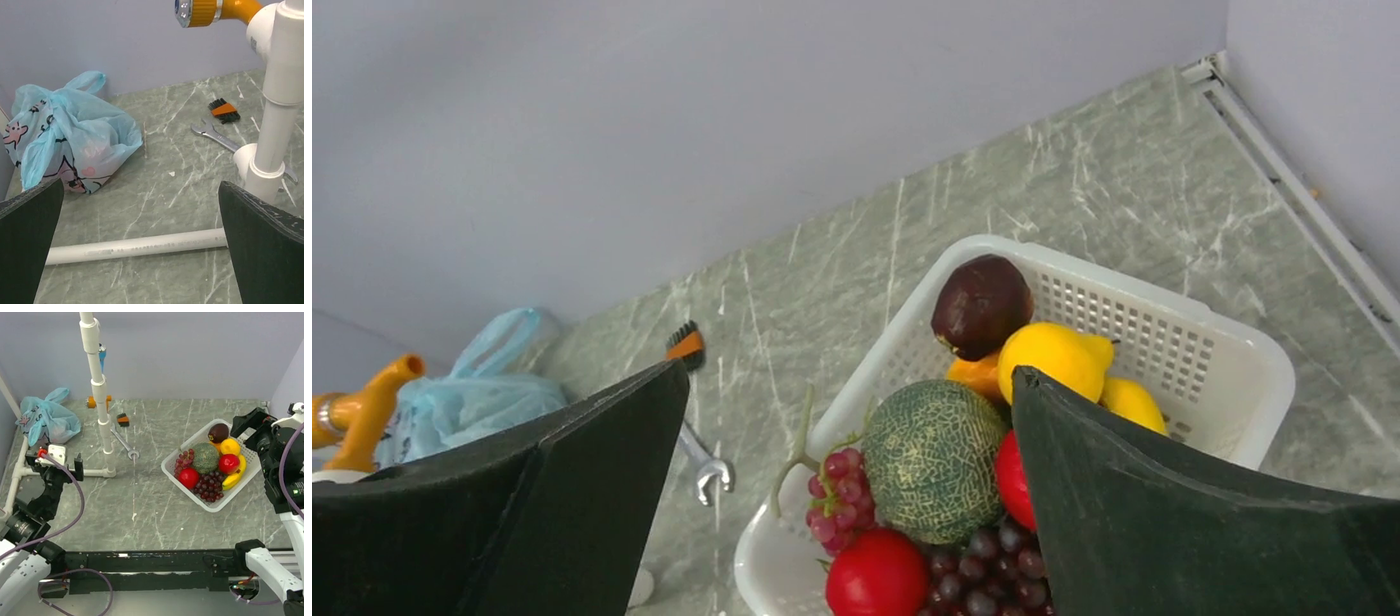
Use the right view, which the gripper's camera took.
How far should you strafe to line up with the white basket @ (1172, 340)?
Approximately 222 millimeters right.
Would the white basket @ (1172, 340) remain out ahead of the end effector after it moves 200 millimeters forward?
no
